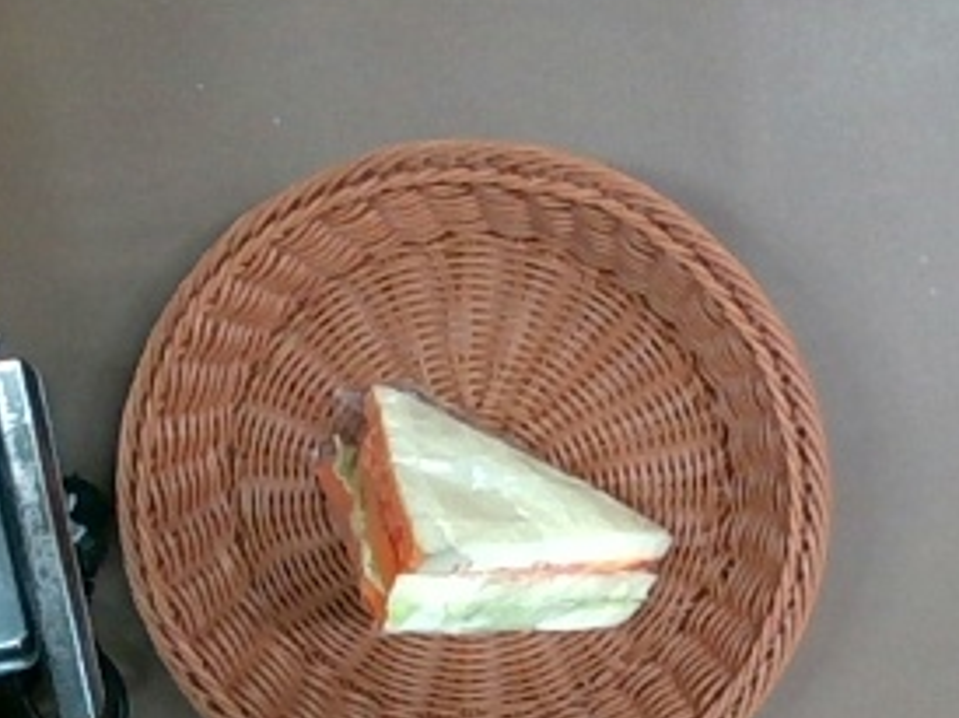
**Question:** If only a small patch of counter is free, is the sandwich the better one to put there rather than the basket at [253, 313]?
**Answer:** Yes

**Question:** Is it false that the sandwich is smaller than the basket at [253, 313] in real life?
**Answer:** No

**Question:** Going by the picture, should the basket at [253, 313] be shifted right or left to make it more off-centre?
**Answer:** Left

